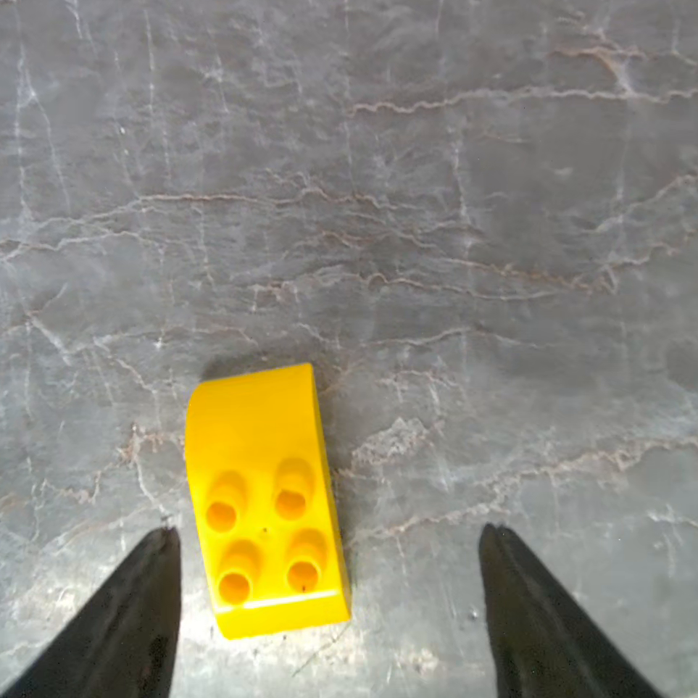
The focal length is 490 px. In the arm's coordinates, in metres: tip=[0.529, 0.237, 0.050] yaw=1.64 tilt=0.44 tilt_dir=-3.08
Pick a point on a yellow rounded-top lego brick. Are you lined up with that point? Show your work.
Yellow rounded-top lego brick: pixel (263, 497)
Spot straight below the gripper: (334, 507)
Offset right in the image ~ -0.017 m
Offset up in the image ~ 0.002 m
Image right, in the arm's axes = (cos(yaw), sin(yaw)) = (cos(1.64), sin(1.64)) = (-0.069, 0.998)
Image up, in the arm's axes = (-sin(yaw), cos(yaw)) = (-0.998, -0.069)
Move = offset right * image right + offset up * image up = -0.017 * (-0.069, 0.998) + 0.002 * (-0.998, -0.069) = (-0.001, -0.017) m
Goal = tip + move = (0.529, 0.237) + (-0.001, -0.017) = (0.528, 0.220) m
Length of the move = sqrt((-0.001)**2 + (-0.017)**2) = 0.017 m
Lined up (within 0.02 m)? 0.017 < 0.02, so yes
